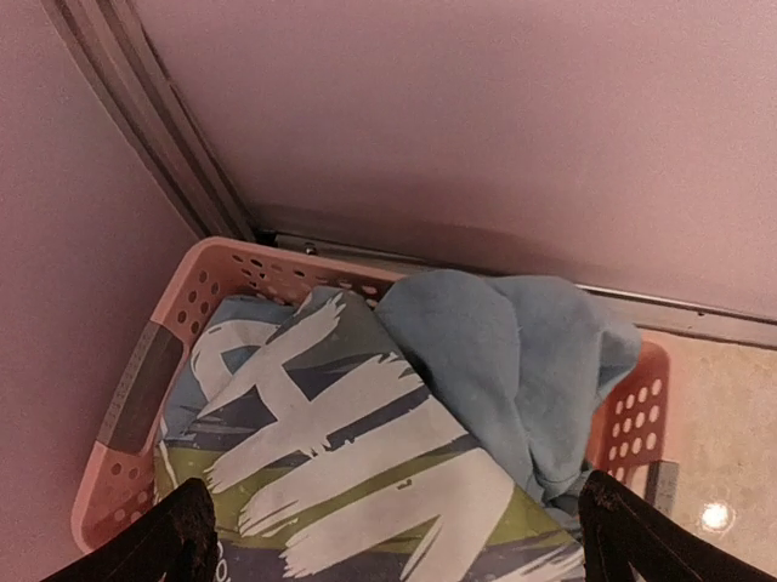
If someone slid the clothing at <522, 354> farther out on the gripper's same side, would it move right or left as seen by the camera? Right
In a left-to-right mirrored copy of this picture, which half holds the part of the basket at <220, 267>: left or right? Right
